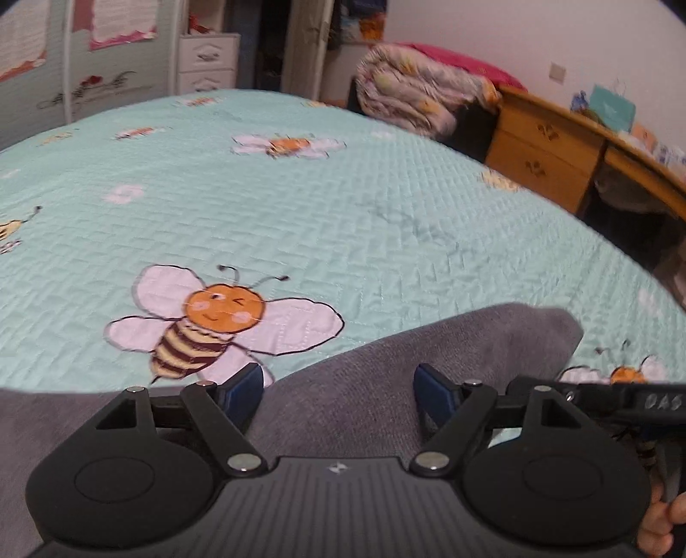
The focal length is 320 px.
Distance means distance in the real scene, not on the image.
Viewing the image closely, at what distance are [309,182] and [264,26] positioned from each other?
14.191ft

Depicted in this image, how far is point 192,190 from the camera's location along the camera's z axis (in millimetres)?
326

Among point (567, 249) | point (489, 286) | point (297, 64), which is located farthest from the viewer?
point (297, 64)

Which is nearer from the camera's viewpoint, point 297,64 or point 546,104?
point 546,104

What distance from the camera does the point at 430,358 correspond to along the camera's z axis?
0.156 meters

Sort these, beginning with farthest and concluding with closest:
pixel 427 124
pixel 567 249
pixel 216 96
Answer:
pixel 427 124, pixel 216 96, pixel 567 249

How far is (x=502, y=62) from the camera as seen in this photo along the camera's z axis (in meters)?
1.218

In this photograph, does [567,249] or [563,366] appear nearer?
[563,366]

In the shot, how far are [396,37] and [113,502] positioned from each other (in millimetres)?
2432

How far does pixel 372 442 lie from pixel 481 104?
1213 mm

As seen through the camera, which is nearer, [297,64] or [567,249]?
[567,249]

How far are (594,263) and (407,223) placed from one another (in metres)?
0.274

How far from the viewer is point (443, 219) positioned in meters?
0.345

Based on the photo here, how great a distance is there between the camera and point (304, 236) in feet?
0.908

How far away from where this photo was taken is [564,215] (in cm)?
43.6

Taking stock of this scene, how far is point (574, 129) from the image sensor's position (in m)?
0.754

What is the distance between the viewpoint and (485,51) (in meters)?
1.260

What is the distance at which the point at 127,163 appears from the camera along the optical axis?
38.3cm

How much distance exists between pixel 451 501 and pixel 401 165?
19.43 inches

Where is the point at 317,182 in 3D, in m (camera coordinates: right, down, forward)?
(-0.025, -0.133, 0.376)

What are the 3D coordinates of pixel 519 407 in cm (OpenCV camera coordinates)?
(5.6, 3.6, 8.2)

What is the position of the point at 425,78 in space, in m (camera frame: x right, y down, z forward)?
(0.348, -0.844, 1.034)

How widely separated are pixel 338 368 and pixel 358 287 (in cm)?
9.6
